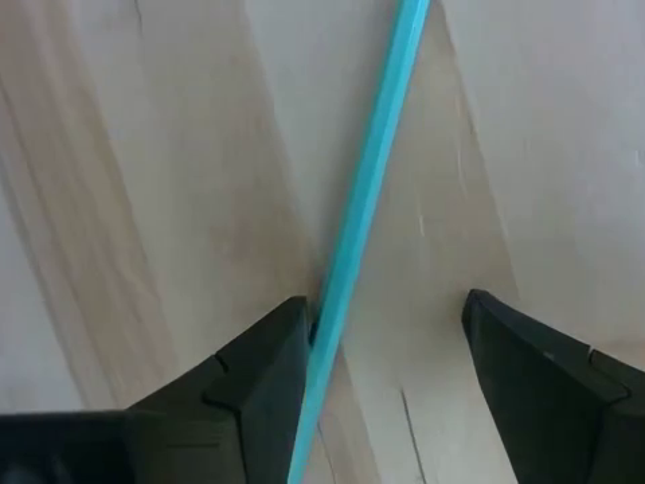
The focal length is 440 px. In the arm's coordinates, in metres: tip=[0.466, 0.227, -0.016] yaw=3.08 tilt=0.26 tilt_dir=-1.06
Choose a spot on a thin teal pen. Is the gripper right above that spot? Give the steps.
Thin teal pen: pixel (358, 214)
Where the gripper would land: (399, 312)
Gap right in the picture ≈ -0.008 m
Gap up in the picture ≈ 0.026 m
Picture right, in the arm's axes = (cos(yaw), sin(yaw)) = (cos(3.08), sin(3.08)) = (-0.998, 0.062)
Picture up, in the arm's axes = (-sin(yaw), cos(yaw)) = (-0.062, -0.998)
Move = gap right * picture right + gap up * picture up = -0.008 * (-0.998, 0.062) + 0.026 * (-0.062, -0.998) = (0.006, -0.026) m
New position = tip + move = (0.466, 0.227) + (0.006, -0.026) = (0.472, 0.201) m
Length of the move = sqrt(0.006^2 + (-0.026)^2) = 0.027 m
Lined up (within 0.02 m)? 0.027 >= 0.02, so no
